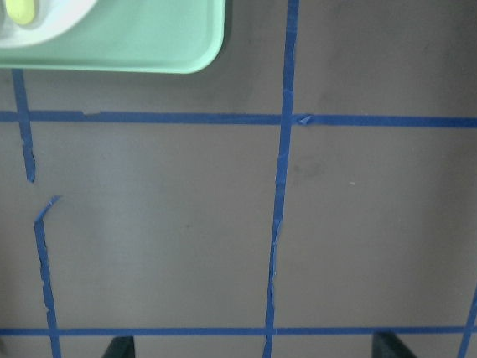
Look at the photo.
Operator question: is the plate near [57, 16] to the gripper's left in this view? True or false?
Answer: True.
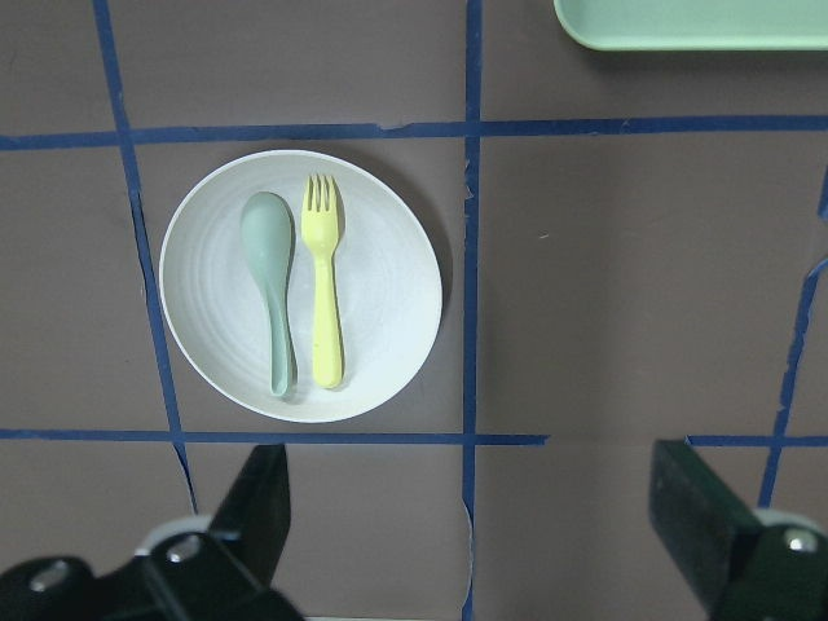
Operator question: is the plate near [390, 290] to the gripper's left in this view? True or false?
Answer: True.
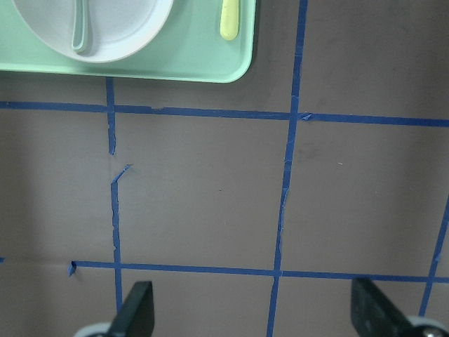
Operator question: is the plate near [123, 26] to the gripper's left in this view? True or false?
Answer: True.
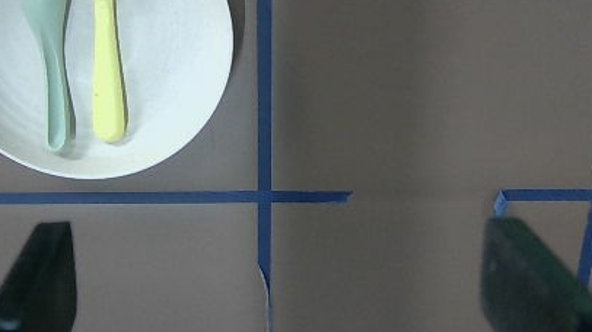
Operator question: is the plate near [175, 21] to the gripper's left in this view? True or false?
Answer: True.
